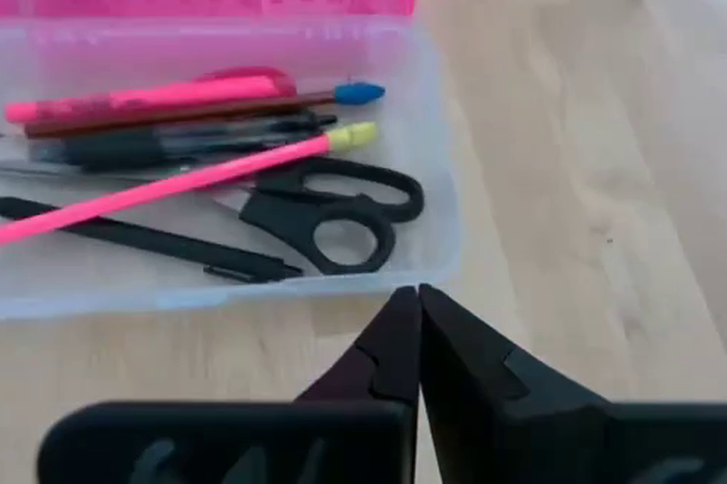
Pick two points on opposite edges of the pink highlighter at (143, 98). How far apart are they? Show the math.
Real span ≈ 12.5 cm
Edge pixels: (6, 114), (282, 83)
Span in pixels = √((282 - 6)² + (114 - 83)²) = 278 px
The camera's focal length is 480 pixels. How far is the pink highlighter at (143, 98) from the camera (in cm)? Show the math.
Distance = focal length × real span / span in pixels = 480 × 12.5 / 278 = 21.6 cm
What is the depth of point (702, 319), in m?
0.22
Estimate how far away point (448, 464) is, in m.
0.08
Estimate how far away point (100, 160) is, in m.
0.21
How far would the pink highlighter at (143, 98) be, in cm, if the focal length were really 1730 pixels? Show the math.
Distance = focal length × real span / span in pixels = 1730 × 12.5 / 278 = 77.8 cm
